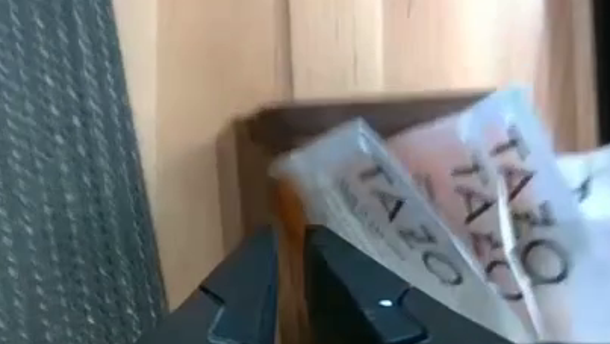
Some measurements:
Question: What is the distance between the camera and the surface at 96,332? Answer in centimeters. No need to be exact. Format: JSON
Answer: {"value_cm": 17}

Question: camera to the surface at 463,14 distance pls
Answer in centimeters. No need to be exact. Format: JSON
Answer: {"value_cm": 21}

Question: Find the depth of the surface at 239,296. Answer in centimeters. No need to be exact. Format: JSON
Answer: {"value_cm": 7}

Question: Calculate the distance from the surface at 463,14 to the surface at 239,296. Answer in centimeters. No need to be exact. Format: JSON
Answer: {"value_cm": 18}

